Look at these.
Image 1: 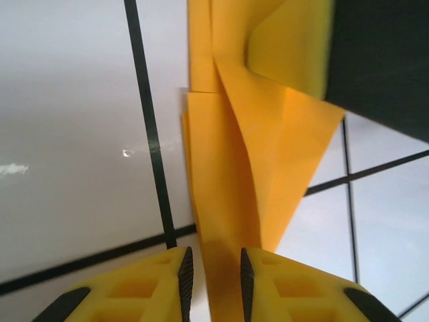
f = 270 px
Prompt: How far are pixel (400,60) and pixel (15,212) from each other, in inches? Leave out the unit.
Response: 4

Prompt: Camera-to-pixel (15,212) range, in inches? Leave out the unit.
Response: 3

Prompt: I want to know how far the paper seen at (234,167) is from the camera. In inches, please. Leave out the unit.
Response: 4

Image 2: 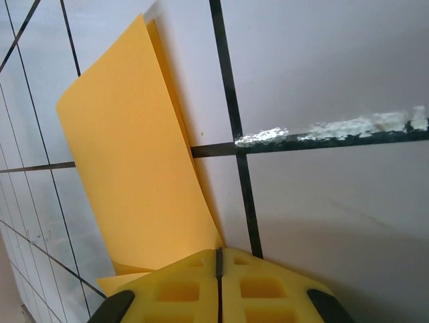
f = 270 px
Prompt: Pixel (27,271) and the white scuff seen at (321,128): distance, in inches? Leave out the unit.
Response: 22

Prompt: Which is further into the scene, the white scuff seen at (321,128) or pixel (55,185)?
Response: pixel (55,185)

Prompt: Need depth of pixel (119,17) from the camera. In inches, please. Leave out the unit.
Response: 4

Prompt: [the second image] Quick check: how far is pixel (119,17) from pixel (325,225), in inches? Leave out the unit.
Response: 4

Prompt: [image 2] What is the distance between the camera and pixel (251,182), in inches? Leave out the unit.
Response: 3

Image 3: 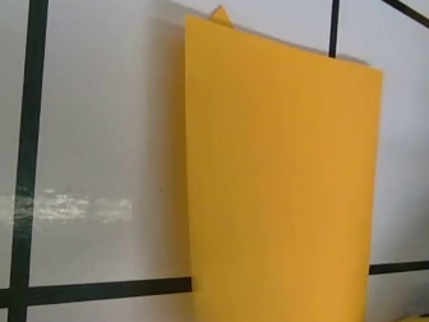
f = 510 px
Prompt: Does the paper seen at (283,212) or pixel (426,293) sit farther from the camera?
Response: pixel (426,293)

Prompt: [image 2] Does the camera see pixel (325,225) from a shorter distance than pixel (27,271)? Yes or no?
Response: Yes

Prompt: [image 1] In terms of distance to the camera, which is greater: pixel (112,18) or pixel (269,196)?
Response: pixel (269,196)

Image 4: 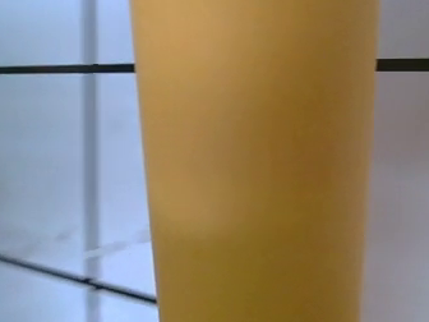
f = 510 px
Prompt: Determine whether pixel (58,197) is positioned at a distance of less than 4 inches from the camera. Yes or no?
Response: No

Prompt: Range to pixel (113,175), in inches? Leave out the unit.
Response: 9

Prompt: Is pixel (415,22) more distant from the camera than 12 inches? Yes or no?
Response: No

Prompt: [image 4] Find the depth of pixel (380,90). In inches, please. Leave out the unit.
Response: 6

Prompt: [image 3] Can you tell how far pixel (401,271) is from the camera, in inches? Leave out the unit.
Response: 8

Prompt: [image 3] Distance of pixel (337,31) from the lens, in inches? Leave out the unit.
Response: 7

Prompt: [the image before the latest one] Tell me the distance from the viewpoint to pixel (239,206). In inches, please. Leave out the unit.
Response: 5

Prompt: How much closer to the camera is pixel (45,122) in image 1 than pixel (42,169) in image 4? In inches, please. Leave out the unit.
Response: 7

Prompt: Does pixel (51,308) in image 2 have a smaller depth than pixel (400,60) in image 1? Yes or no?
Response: No

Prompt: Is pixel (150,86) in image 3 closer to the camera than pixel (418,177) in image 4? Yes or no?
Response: Yes

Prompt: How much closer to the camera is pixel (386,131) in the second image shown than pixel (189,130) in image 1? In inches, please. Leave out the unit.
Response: 2

